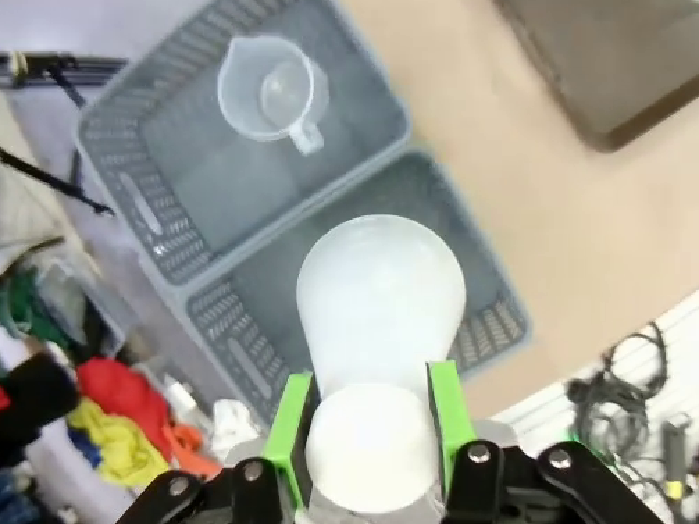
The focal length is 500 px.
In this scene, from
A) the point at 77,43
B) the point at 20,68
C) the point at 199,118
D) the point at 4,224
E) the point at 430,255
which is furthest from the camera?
the point at 4,224

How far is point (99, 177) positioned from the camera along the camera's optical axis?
1.594 ft

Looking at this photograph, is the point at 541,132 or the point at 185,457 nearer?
the point at 541,132

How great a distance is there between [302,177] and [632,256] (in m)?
0.42

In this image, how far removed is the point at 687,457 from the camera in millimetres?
748

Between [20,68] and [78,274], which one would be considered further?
[78,274]

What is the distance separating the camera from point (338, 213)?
588mm

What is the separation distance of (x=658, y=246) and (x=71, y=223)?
5.757ft

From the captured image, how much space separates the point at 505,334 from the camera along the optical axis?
0.50m

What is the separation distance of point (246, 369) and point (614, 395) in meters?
0.57

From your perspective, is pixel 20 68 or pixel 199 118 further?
pixel 20 68

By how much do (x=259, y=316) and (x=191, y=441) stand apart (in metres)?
1.11

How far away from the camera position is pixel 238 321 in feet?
1.97

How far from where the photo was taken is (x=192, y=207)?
1.996 feet

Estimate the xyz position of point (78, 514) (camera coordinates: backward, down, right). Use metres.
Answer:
(-1.975, 1.230, -1.295)

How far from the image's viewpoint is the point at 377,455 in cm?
12.3

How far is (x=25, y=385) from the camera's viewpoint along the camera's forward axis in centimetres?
122.4

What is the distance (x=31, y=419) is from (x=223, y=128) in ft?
3.75

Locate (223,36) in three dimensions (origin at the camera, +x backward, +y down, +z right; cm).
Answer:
(-51.3, -25.2, -13.9)

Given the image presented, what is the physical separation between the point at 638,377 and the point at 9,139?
6.816 ft

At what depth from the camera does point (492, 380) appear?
0.62 meters

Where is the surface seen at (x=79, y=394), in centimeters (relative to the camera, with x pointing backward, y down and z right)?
(-144.3, 43.3, -87.4)

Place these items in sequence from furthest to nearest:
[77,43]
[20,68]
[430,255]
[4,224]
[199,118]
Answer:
[4,224]
[77,43]
[20,68]
[199,118]
[430,255]
